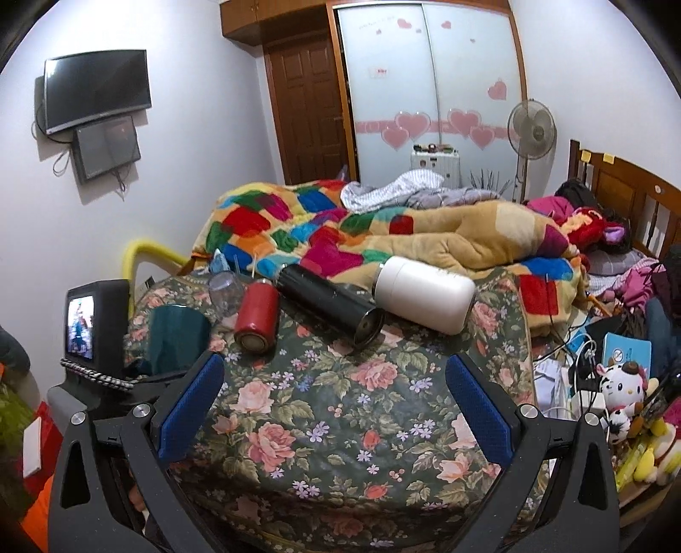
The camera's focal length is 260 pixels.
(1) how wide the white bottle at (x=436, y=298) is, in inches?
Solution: 3.1in
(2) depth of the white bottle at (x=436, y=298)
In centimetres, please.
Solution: 30.9cm
